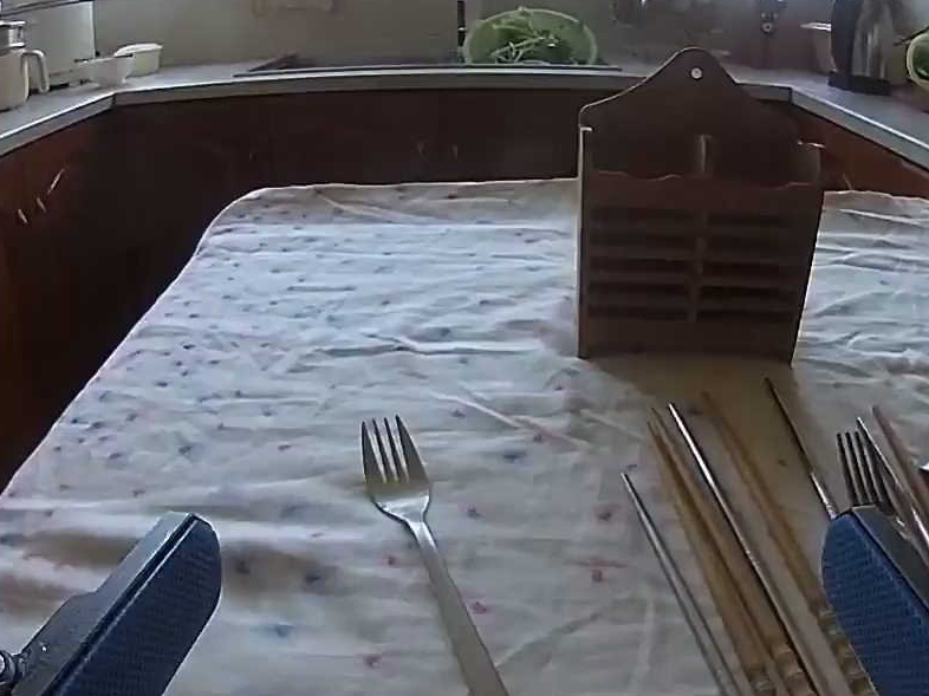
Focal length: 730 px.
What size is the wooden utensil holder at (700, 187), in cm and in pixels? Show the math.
Physical size ≈ 19.2 cm
Opposite edges: (699, 353), (701, 50)
Size in pixels = √((701 - 699)² + (353 - 50)²) = 303 px
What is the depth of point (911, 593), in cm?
7.6
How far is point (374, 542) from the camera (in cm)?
29.2
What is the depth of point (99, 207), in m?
1.321
